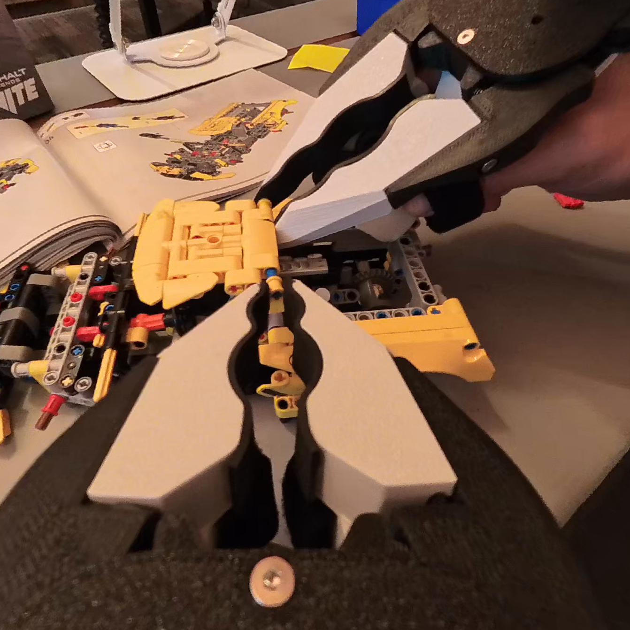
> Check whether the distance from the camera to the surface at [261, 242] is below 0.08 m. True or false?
False
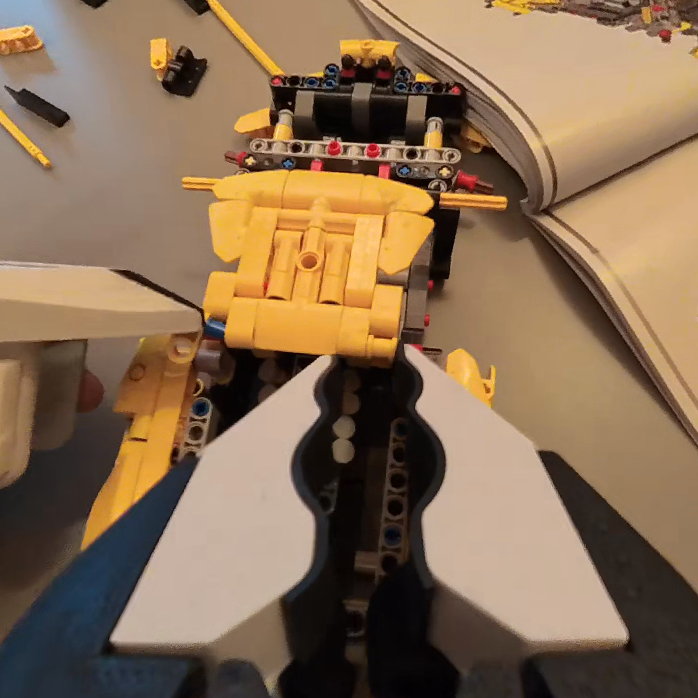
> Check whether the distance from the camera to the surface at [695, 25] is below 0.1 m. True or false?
False
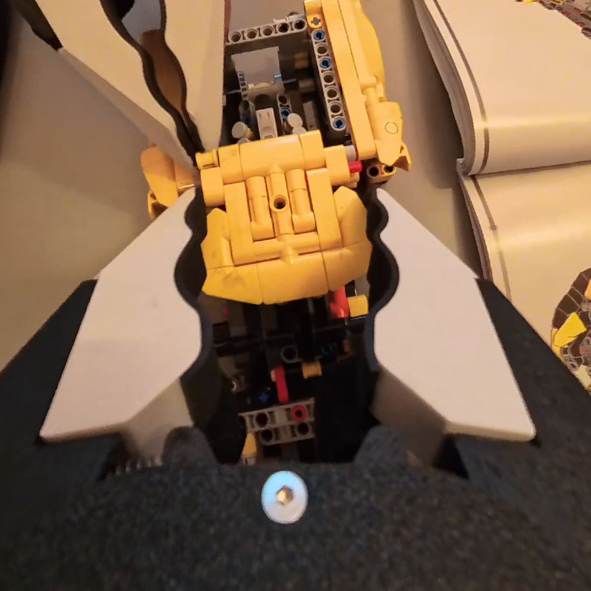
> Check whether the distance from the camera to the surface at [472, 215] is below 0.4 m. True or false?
True
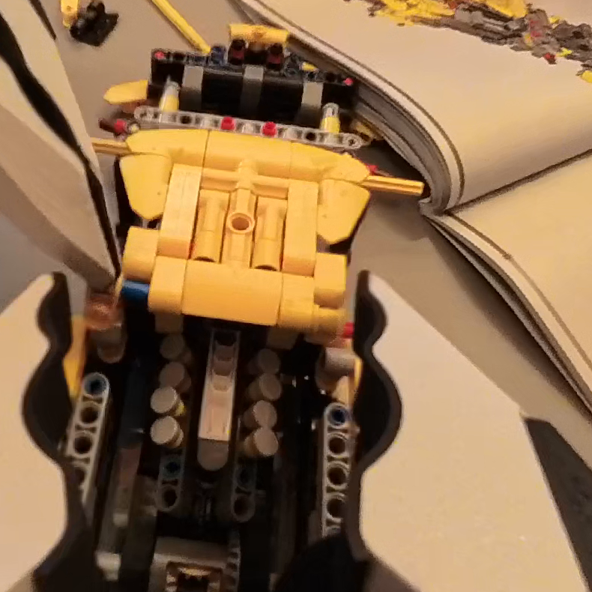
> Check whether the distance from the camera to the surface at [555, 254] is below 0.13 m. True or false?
False
